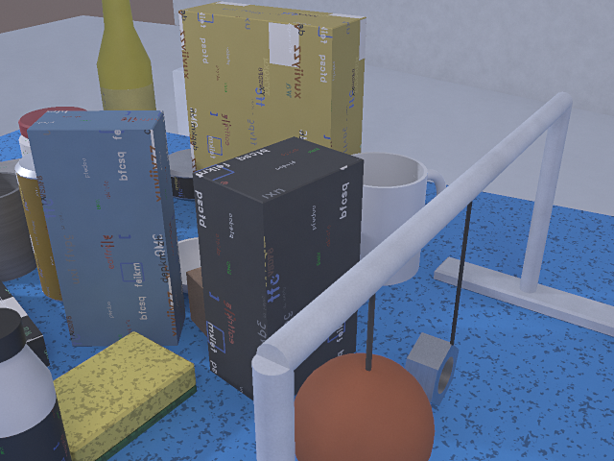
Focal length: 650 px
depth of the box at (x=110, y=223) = 46.0 centimetres
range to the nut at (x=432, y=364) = 39.3 centimetres
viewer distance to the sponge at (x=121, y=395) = 42.4 centimetres
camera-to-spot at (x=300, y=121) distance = 58.8 centimetres
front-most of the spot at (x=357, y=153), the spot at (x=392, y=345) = The spot at (x=392, y=345)
